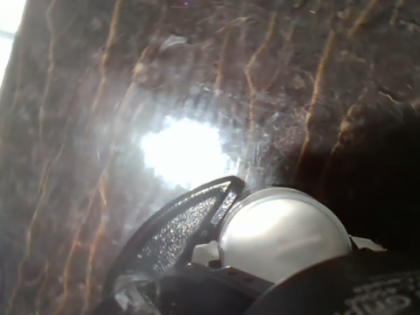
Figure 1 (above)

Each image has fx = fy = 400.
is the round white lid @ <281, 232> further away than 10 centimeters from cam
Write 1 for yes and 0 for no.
1
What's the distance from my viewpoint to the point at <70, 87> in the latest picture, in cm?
27.9 centimeters.
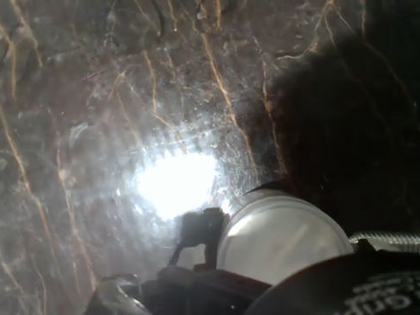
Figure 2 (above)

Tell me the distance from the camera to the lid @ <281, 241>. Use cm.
20.1 centimeters.
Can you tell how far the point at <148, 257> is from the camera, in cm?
26.7 centimeters.
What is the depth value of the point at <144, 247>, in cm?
26.7 centimeters.
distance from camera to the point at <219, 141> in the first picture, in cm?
27.3 centimeters.
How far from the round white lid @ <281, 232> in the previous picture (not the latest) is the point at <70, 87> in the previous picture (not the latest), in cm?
17.8 centimeters.
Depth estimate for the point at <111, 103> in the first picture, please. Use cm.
27.7 centimeters.
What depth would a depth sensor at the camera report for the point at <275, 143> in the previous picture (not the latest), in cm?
27.0 centimeters.
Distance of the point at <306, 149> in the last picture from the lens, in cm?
26.5 centimeters.
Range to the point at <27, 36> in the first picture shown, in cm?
28.2 centimeters.
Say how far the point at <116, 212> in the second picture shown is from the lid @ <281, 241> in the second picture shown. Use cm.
12.0 centimeters.
